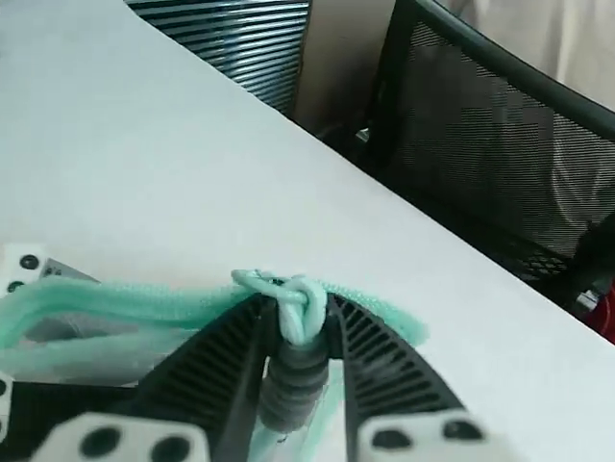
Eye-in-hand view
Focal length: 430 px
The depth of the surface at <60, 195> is 14.8 inches.
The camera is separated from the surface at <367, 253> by 17.8 inches.
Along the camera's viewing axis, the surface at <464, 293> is 18.2 inches out.
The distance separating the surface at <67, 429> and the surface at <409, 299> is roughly 15.0 inches.
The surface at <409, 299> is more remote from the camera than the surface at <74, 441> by 14.1 inches.
